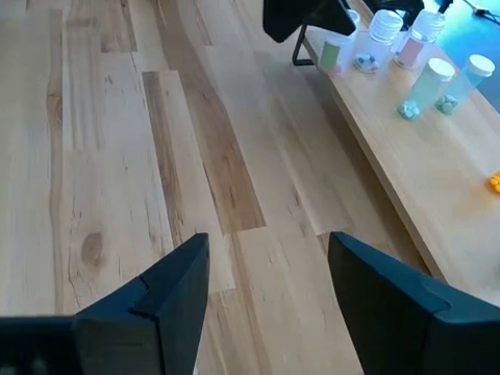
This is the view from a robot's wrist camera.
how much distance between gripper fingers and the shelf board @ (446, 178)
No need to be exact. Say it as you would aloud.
Two hundred ninety-two millimetres
